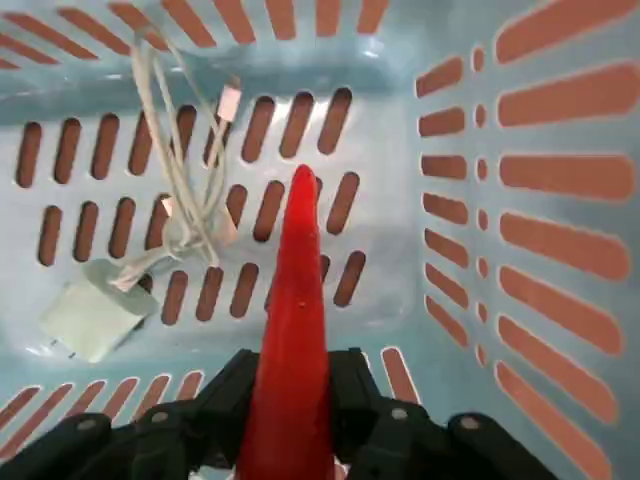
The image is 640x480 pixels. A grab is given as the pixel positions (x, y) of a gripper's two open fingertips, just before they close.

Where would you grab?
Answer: [[111, 237], [189, 286]]

